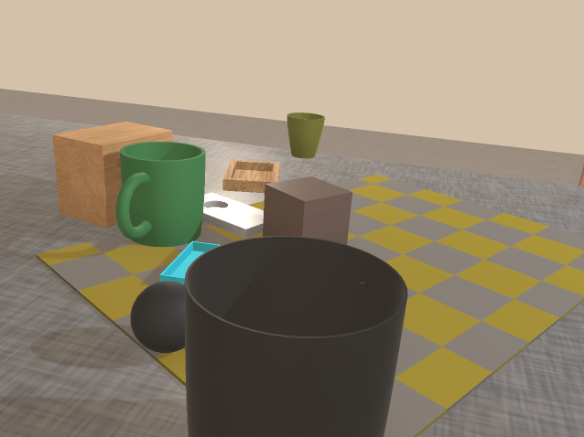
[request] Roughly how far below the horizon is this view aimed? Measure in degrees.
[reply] 20 degrees
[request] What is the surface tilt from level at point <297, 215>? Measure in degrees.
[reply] 90 degrees
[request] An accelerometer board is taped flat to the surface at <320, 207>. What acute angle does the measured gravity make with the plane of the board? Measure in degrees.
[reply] 0 degrees
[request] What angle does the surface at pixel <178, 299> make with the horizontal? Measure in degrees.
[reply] 36 degrees
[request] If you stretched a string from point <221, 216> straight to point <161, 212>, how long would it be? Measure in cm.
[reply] 8 centimeters
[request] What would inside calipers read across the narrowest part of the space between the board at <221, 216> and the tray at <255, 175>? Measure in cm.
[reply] 4 centimeters
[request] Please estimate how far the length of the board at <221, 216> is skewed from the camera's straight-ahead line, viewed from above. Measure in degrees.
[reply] 52 degrees
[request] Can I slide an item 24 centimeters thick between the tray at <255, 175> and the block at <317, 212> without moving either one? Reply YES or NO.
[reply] NO
